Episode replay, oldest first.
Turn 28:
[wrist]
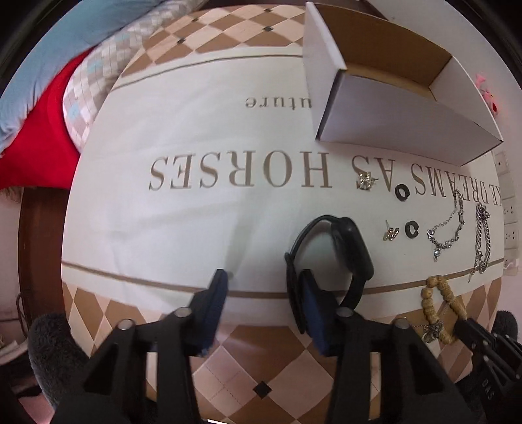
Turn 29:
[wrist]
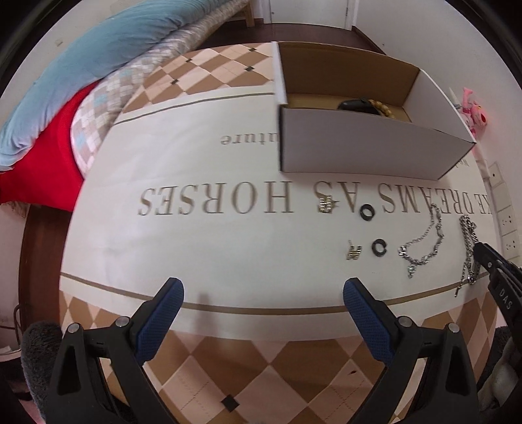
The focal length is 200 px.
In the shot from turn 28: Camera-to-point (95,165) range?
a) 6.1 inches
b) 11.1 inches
a
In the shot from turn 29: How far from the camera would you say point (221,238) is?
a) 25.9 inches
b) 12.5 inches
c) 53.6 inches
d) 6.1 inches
d
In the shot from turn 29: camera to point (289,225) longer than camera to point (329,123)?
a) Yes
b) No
a
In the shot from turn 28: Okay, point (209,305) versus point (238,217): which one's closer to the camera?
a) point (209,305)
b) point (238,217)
a
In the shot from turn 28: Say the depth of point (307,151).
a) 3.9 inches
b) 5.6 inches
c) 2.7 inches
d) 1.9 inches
b
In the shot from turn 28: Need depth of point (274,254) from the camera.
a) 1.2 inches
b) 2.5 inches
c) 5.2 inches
c
